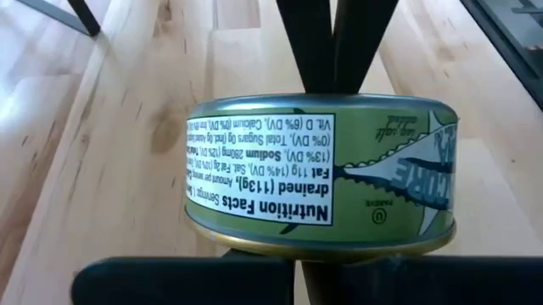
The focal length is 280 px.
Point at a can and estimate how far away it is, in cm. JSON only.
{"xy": [319, 185], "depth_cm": 5.5}
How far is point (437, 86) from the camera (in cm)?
19.5
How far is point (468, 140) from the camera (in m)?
0.172
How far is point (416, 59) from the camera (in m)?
0.209
